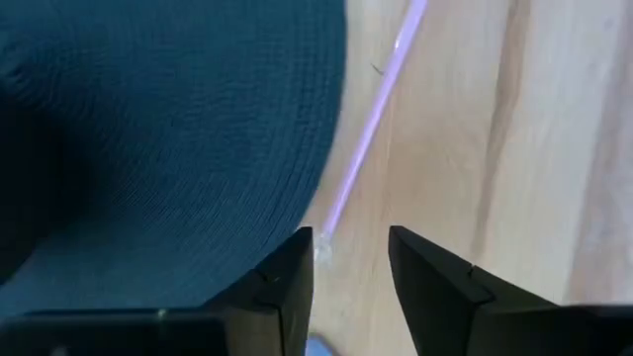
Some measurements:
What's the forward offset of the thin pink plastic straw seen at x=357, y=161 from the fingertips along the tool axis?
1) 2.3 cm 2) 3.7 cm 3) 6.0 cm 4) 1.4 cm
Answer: 3) 6.0 cm
